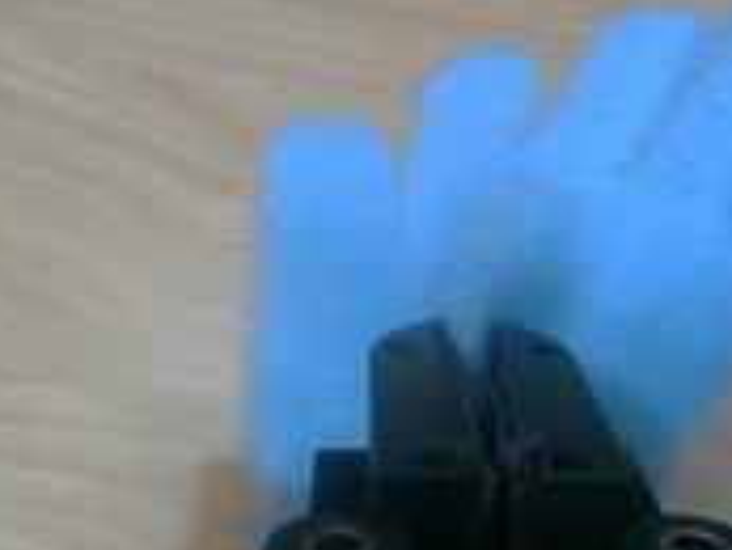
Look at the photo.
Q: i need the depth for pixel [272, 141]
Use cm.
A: 23.9 cm or so.
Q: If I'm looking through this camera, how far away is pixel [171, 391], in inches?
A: That's 7.9 in.
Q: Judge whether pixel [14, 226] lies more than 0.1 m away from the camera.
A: Yes
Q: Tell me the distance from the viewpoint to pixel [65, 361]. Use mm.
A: Its depth is about 209 mm.
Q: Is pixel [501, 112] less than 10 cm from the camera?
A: No
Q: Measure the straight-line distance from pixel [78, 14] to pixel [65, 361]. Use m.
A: Around 0.125 m.
